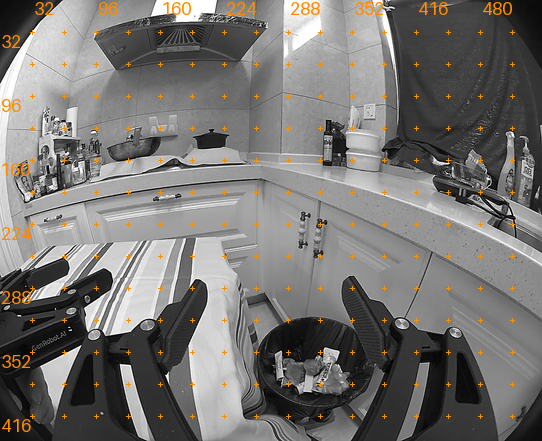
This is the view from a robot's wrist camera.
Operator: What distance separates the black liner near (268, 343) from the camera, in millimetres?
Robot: ~451 mm
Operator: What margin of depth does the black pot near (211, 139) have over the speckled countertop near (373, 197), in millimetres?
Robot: ~609 mm
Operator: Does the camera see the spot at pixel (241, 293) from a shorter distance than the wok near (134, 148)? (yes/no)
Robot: yes
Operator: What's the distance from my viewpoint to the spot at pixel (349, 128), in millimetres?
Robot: ~954 mm
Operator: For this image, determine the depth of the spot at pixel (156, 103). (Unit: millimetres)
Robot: ~987 mm
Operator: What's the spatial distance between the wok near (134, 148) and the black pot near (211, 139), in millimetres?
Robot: ~397 mm
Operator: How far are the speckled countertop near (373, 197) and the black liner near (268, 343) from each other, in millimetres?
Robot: ~402 mm
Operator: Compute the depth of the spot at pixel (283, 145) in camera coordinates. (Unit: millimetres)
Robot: ~944 mm
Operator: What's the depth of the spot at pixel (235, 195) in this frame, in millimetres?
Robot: ~866 mm
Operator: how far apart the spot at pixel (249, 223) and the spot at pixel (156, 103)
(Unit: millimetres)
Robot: ~994 mm
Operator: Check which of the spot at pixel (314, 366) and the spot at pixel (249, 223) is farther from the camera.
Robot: the spot at pixel (249, 223)
